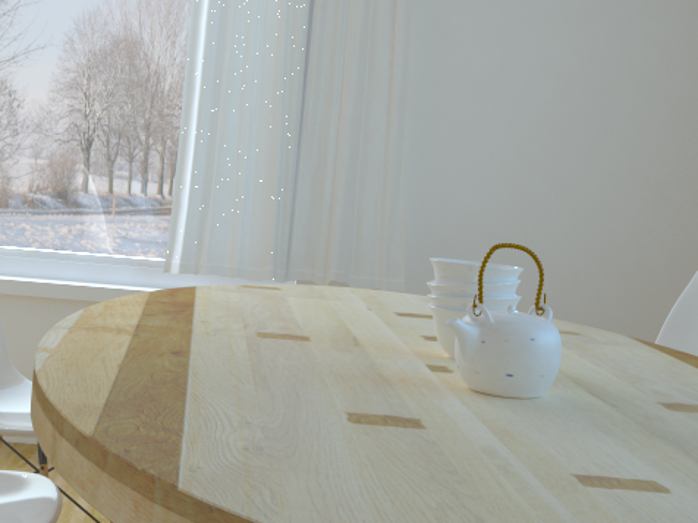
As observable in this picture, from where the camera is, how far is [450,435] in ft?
5.14

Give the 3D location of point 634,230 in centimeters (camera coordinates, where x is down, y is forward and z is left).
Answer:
(-11, 449, -94)

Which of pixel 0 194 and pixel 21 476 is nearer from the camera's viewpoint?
pixel 21 476

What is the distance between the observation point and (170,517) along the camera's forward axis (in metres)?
1.22

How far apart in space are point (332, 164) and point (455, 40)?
23.6 inches

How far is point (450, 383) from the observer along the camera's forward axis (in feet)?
6.35

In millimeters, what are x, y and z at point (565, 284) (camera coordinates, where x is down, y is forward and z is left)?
(72, 4478, -714)

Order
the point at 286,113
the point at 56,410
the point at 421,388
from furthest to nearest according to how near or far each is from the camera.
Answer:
the point at 286,113
the point at 421,388
the point at 56,410

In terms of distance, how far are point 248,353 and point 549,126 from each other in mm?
2614

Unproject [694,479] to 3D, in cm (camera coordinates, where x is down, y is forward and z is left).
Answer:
(23, 147, -36)

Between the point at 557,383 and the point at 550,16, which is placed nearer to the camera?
the point at 557,383

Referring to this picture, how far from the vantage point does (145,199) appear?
4.40 meters

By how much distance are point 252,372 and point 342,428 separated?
34 cm

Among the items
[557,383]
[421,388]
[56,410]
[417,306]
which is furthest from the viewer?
[417,306]

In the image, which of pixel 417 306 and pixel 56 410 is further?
pixel 417 306

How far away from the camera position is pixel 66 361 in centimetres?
180

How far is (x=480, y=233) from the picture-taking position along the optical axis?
443 cm

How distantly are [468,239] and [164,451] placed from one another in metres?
3.16

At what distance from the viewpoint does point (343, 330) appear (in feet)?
7.85

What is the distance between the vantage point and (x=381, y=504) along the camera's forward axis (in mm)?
1228

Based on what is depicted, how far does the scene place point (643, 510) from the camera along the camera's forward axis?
1.31 meters

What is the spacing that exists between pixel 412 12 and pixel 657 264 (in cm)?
118

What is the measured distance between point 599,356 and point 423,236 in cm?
207
